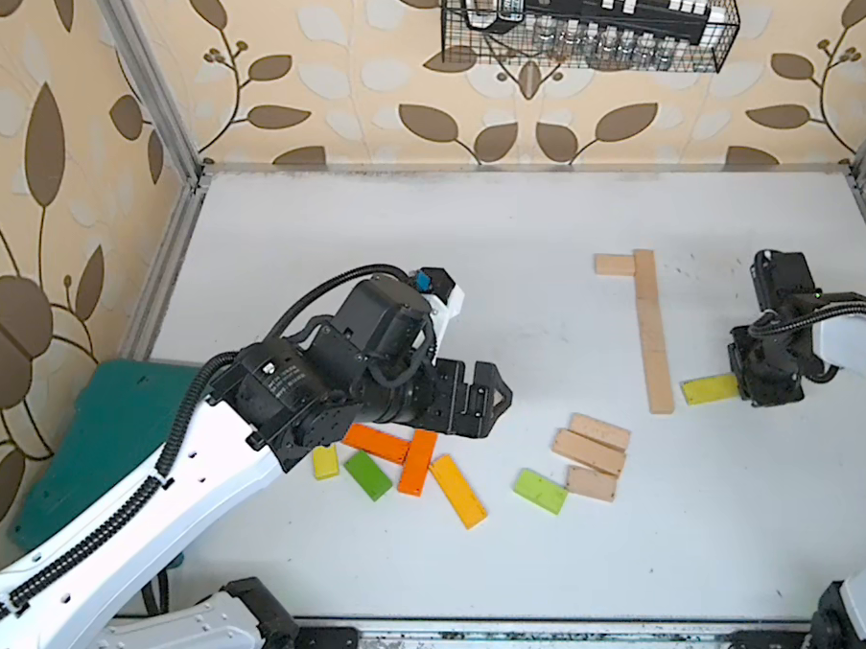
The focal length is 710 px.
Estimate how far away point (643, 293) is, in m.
1.05
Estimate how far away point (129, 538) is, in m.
0.43
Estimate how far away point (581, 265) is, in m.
1.09
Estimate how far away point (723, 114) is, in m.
1.18
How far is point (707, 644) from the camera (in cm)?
77.2
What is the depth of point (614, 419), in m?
0.93
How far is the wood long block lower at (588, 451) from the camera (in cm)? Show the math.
Real size ≈ 9.2 cm
Endpoints: (553, 439), (622, 463)
Size in the image = √((622 - 553)² + (463 - 439)²) = 73 px
Depth = focal length × real size / size in the image = 710 × 9.2 / 73 = 89.5 cm
